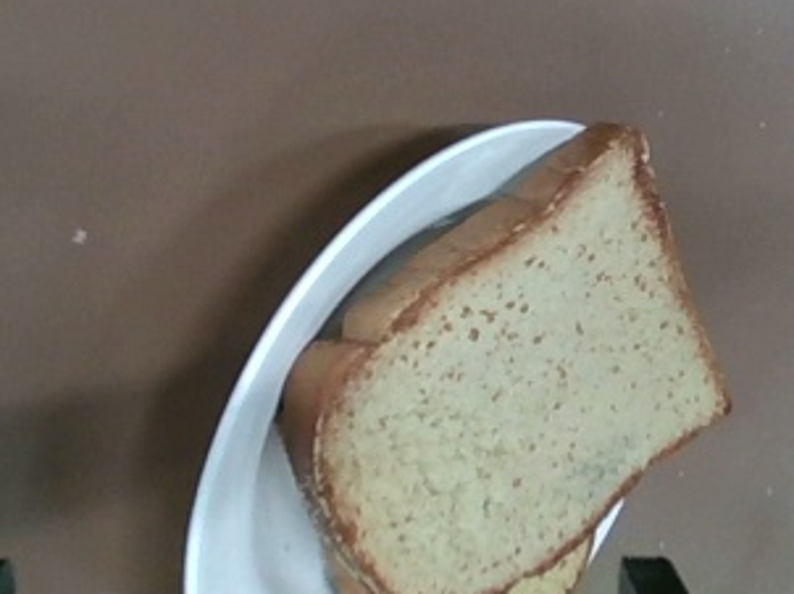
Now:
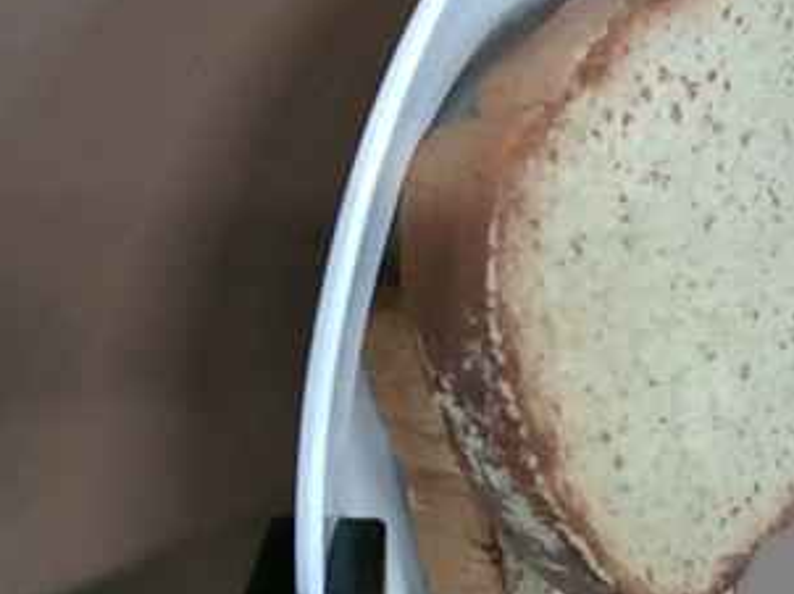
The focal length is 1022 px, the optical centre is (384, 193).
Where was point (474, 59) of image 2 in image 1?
[360, 278]
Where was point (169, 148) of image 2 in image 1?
[156, 345]
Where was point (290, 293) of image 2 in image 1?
hidden
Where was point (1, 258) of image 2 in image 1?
[57, 416]
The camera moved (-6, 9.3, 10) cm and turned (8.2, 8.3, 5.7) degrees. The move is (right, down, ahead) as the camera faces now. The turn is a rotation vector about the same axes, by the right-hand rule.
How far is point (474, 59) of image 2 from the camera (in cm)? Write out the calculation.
In image 1: (360, 278)
Lens distortion: small
Without the rotation = (360, 278) rotated by (-8.2, -8.3, -5.7) degrees = (224, 440)
Parallax in y = 440 - 59 = 381 px
Pixels from centre = 440 - 193 = 247 px
Depth = (focal length × move down - pixels from centre × move ahead) / parallax = (1022 × 9.3 - 247 × 10) / 381 = (9504.6 - 2470) / 381 = 7034.6 / 381 = 18.5 cm
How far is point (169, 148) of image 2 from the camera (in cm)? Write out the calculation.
In image 1: (156, 345)
Lens distortion: small
Without the rotation = (156, 345) rotated by (-8.2, -8.3, -5.7) degrees = (9, 541)
Parallax in y = 541 - 148 = 393 px
Pixels from centre = 541 - 193 = 348 px
Depth = (focal length × move down - pixels from centre × move ahead) / parallax = (1022 × 9.3 - 348 × 10) / 393 = (9504.6 - 3480) / 393 = 6024.6 / 393 = 15.3 cm
